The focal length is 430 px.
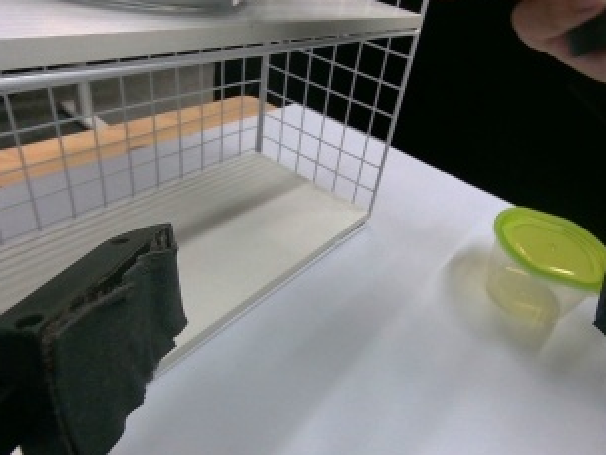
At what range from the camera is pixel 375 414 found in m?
0.269

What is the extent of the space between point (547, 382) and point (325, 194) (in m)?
0.257

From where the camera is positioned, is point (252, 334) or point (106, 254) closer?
point (106, 254)

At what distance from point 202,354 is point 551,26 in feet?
0.875

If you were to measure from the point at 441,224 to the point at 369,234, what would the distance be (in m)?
0.088

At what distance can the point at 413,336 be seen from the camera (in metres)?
0.325

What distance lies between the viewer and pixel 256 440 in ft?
0.817

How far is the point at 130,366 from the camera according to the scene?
0.251 ft

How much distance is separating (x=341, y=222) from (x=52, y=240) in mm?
232

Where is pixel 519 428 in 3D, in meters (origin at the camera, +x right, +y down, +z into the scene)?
(0.143, 0.133, 0.271)

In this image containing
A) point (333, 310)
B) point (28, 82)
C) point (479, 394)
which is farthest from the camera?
point (333, 310)

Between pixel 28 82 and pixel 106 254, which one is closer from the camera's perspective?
pixel 106 254

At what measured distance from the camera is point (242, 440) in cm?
24.8

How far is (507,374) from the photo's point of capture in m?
0.305

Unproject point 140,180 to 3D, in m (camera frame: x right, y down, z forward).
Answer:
(-0.153, -0.045, 0.428)

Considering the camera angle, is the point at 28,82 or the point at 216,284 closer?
the point at 28,82

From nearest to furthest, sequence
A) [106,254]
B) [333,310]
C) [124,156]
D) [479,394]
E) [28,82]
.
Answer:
[106,254], [28,82], [479,394], [333,310], [124,156]

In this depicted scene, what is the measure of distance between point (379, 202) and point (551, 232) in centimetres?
17.6

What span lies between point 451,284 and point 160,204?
0.267m

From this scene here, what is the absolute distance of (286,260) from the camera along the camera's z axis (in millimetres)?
356

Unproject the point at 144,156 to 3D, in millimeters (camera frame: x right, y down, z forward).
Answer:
(-164, -74, 469)

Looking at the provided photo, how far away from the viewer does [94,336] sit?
0.067 metres

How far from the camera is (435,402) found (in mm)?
281
